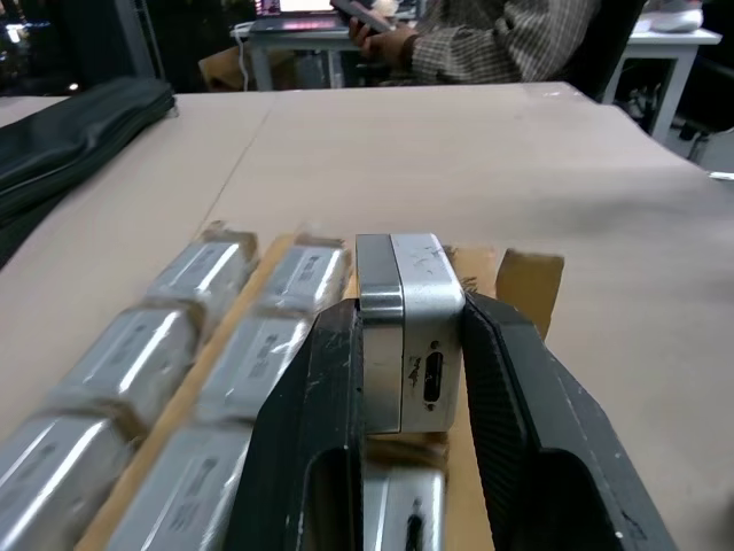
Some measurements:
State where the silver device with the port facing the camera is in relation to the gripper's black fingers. The silver device is held between the gripper's two black fingers.
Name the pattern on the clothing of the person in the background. A checked pattern
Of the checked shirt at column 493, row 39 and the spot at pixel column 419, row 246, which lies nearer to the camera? The spot at pixel column 419, row 246.
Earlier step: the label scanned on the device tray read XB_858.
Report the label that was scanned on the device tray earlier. The label scanned on the device tray was XB_858.
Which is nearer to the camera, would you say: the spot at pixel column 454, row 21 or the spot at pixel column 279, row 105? The spot at pixel column 279, row 105.
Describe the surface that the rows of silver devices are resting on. They are on a large, pale beige tabletop.
